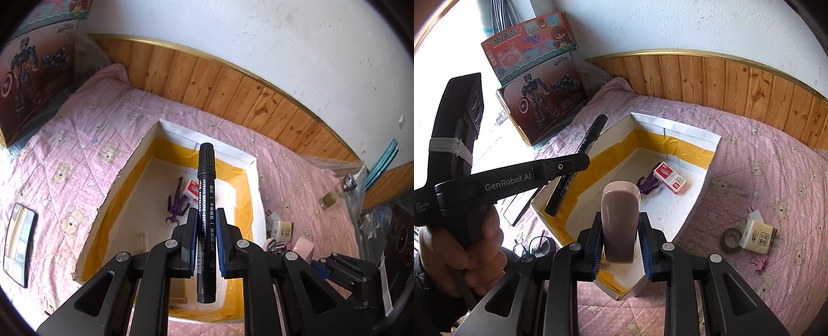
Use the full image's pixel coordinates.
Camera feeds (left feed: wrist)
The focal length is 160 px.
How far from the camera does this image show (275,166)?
1.857ft

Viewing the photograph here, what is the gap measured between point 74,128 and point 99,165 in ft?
0.588

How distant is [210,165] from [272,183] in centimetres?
42.2

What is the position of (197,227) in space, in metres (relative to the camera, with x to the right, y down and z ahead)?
(-0.005, 0.039, 0.108)

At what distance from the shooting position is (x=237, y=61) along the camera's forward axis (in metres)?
0.475

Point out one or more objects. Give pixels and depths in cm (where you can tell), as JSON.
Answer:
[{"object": "open white box", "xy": [252, 165], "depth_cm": 32.8}, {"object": "small white tube", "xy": [142, 239], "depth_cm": 25.5}, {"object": "glass bottle", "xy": [336, 192]}, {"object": "black marker", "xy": [206, 181], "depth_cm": 12.7}, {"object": "phone", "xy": [18, 240]}, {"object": "red-and-white small carton", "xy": [191, 190], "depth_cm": 32.7}]

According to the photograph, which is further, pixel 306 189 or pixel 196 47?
pixel 306 189

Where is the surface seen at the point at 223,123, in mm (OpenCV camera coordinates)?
(73, -192, 613)

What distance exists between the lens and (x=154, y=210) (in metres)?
0.301

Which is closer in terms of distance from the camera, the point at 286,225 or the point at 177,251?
the point at 177,251

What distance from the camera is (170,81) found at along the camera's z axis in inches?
21.70

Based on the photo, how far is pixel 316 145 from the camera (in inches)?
26.28

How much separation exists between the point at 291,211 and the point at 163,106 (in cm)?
58.1

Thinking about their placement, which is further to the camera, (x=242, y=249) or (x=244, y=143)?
(x=244, y=143)

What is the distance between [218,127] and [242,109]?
0.141 meters

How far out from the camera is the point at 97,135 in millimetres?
357

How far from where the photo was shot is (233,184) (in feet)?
1.273

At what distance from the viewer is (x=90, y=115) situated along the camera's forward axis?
0.386m
